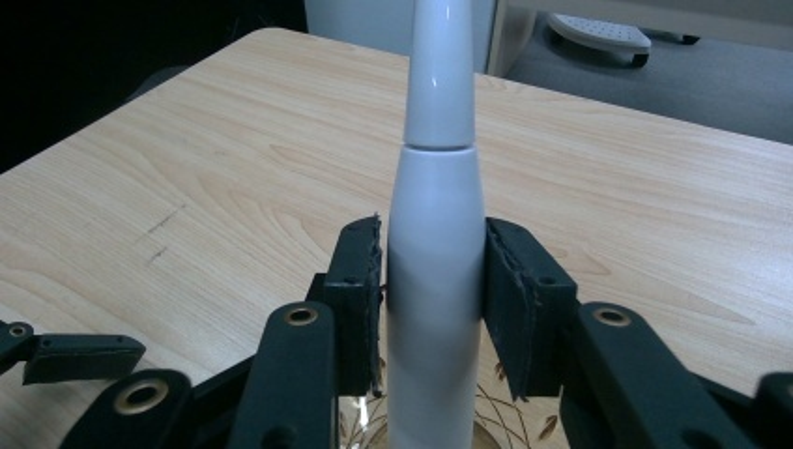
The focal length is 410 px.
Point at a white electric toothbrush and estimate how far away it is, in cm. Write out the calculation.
Position in the image: (436, 225)
Endpoints: (389, 224), (483, 224)
Size in the image = 483 - 389 = 94 px
Actual size ≈ 2.1 cm
Distance from the camera = focal length · actual size / size in the image = 410 · 2.1 / 94 = 9.2 cm
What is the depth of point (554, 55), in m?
1.678
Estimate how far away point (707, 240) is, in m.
0.250
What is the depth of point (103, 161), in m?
0.315
